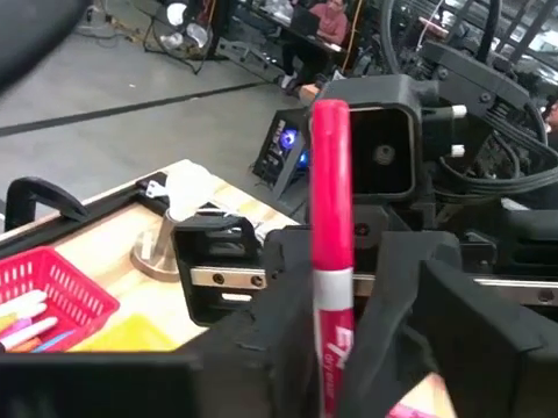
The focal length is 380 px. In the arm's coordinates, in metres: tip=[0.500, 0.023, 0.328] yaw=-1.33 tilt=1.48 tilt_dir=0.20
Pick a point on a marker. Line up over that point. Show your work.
Marker: at (330, 199)
Going straight down, the gripper lands at: (352, 311)
Gap right in the image ≈ -0.020 m
Gap up in the image ≈ 0.002 m
Image right, in the arm's axes = (cos(yaw), sin(yaw)) = (cos(-1.33), sin(-1.33)) = (0.238, -0.971)
Image up, in the arm's axes = (-sin(yaw), cos(yaw)) = (0.971, 0.238)
Move = gap right × image right + gap up × image up = -0.020 × (0.238, -0.971) + 0.002 × (0.971, 0.238) = (-0.003, 0.020) m
New position = tip + move = (0.500, 0.023) + (-0.003, 0.020) = (0.497, 0.043) m
Length of the move = √((-0.003)² + 0.020²) = 0.02022 m
Lined up already (within 0.02 m)? 0.02022 ≥ 0.02, so no
